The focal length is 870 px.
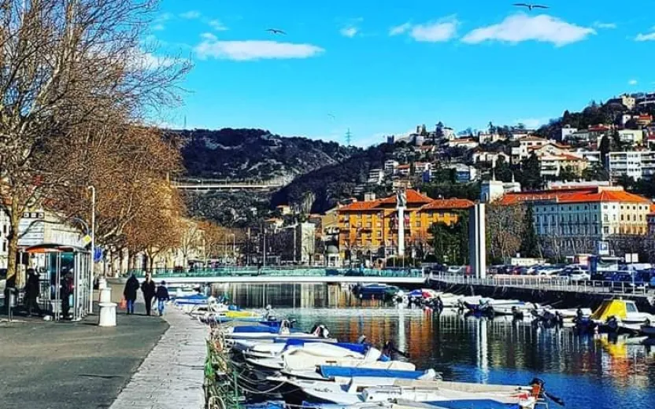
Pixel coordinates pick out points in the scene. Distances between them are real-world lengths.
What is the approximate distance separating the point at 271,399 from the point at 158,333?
4890mm

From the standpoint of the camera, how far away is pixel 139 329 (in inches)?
1084

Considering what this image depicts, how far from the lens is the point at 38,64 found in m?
24.3

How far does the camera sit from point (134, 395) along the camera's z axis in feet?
45.4

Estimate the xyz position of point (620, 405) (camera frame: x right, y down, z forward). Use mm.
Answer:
(8884, 6094, 26266)

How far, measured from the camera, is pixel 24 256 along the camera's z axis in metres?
38.3

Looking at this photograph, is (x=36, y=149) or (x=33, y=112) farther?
(x=36, y=149)

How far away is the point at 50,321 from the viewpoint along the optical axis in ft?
98.9

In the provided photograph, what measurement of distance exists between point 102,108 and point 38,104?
5.84ft

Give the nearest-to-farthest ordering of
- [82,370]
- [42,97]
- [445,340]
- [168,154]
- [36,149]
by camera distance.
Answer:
[82,370] → [42,97] → [36,149] → [445,340] → [168,154]

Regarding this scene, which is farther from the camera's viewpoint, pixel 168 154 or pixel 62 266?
pixel 168 154

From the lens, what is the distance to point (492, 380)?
3130cm

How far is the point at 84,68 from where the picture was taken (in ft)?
79.0

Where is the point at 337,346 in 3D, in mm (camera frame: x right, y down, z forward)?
(320, 4628, 28234)

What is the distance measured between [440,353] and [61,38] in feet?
77.4

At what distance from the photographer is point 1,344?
21891mm

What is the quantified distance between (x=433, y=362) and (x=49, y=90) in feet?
66.3

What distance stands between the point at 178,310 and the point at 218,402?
31.2 m

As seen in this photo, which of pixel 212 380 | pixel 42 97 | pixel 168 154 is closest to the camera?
pixel 212 380

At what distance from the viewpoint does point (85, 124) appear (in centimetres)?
2691

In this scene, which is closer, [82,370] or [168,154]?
[82,370]

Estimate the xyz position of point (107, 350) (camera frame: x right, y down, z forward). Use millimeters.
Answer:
(-5266, 3495, 20750)

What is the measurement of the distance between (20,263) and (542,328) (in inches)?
1222
